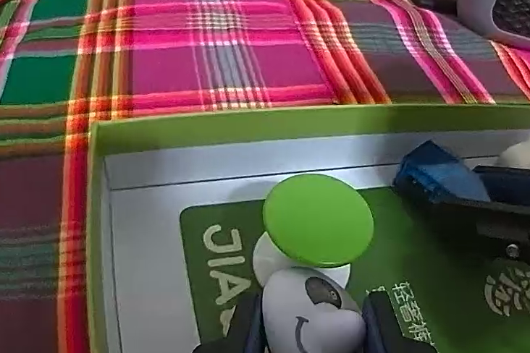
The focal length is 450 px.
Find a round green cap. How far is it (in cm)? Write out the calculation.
Location: (319, 223)
Opposite edges: (263, 220), (373, 220)
Size in the image = 373 − 263 = 110 px
Physical size ≈ 3.3 cm
Depth = focal length × physical size ÷ size in the image = 450 × 3.3 ÷ 110 = 13.5 cm
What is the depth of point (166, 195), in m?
0.158
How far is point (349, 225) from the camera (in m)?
0.131
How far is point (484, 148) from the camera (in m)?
0.203
